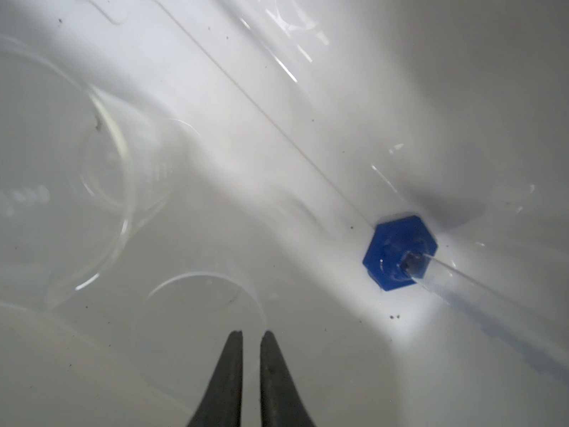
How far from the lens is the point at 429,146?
138mm

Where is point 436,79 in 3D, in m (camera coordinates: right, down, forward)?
(0.075, -0.063, 0.131)

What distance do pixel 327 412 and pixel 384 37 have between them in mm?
210

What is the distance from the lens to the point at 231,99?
11.5cm

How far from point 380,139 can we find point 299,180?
0.047m

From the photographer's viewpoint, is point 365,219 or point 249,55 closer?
point 249,55

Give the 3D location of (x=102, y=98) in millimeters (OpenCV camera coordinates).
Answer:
(-87, -51, 103)

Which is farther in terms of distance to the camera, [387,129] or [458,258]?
[458,258]

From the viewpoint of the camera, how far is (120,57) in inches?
3.97

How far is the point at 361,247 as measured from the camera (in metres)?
0.147

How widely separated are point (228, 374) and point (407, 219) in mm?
121

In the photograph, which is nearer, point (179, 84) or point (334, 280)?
point (179, 84)

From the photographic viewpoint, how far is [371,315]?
0.159m

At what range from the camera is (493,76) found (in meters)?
0.138

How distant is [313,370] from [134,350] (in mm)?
112

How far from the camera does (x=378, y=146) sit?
0.133 metres

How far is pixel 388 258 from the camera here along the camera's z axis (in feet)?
0.477

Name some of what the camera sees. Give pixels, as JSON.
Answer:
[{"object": "small clear beaker", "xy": [200, 306]}, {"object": "larger beaker", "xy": [34, 185]}]
